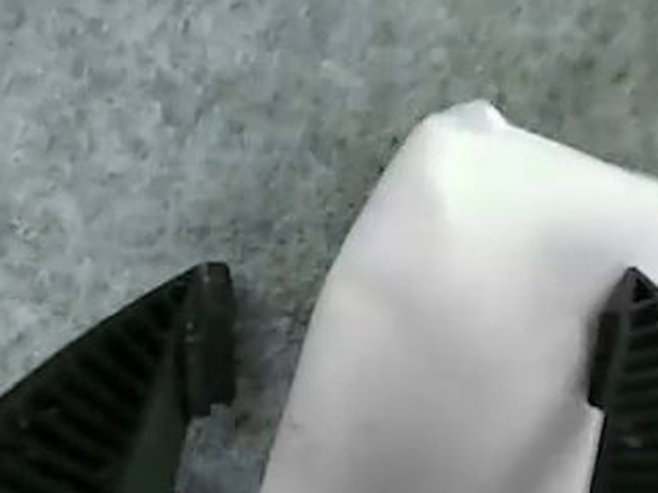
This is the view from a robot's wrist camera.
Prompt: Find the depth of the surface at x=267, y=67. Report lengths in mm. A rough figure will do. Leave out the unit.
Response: 123

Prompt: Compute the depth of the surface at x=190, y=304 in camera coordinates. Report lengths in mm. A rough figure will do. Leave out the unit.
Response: 116

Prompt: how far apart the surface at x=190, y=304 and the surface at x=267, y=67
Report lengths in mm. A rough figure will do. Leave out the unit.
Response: 33

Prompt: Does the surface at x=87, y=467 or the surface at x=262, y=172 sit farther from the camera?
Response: surface at x=262, y=172

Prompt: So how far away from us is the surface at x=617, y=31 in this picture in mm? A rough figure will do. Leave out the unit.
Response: 134

